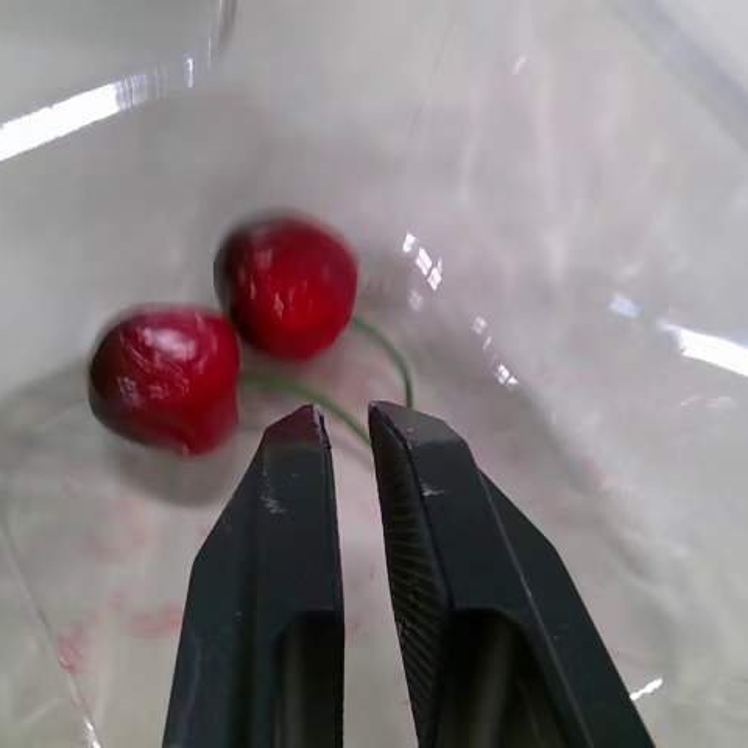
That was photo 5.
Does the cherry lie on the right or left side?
Left.

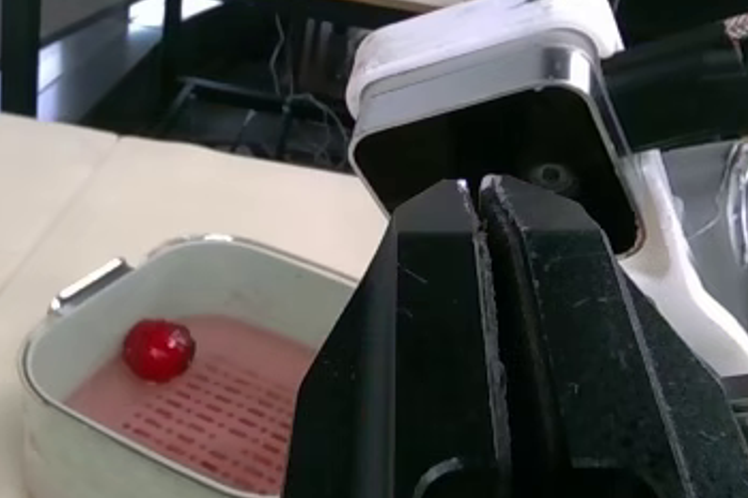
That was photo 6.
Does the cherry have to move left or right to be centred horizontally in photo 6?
Right.

